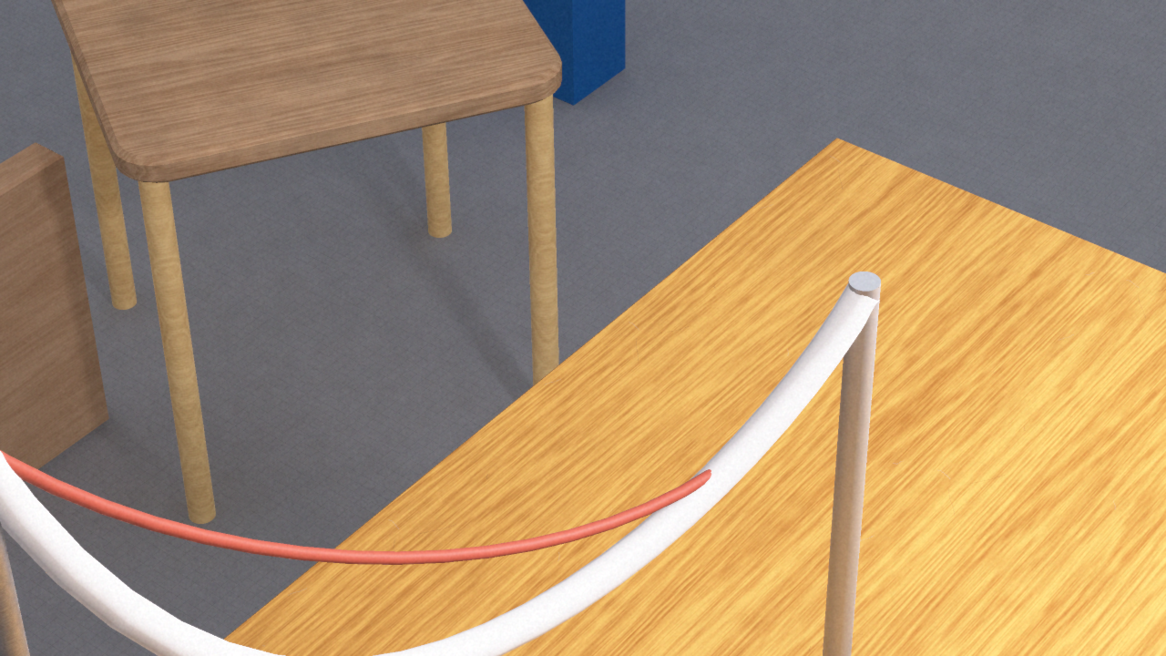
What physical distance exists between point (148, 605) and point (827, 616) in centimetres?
36.3

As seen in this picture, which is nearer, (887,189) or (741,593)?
(741,593)

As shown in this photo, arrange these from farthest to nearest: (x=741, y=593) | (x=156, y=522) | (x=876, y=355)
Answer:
(x=876, y=355) → (x=741, y=593) → (x=156, y=522)

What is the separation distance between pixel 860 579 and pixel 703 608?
8.2 centimetres

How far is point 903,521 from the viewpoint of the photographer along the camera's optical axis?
1.303 metres

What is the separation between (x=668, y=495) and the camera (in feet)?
3.188

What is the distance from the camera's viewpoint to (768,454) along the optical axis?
1.345 metres

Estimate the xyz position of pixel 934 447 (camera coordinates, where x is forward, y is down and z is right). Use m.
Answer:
(1.348, 0.065, 0.189)

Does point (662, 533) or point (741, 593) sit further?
point (741, 593)

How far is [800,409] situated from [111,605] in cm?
29.9

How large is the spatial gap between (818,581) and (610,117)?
192.6cm

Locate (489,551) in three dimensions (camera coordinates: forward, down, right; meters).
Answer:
(0.922, 0.082, -0.034)

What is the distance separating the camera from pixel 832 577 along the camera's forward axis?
107.3 cm

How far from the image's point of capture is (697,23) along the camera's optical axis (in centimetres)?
332.4

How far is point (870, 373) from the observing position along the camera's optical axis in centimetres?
100.0

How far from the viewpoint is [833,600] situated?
108.0 cm

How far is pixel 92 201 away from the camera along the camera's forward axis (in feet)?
9.927

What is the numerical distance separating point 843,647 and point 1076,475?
0.927ft

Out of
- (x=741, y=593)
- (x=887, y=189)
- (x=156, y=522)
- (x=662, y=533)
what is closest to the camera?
(x=156, y=522)

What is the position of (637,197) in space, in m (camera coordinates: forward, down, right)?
(3.020, -0.158, 0.065)

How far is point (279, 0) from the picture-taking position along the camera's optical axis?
2506 millimetres

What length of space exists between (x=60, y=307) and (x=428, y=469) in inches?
16.43
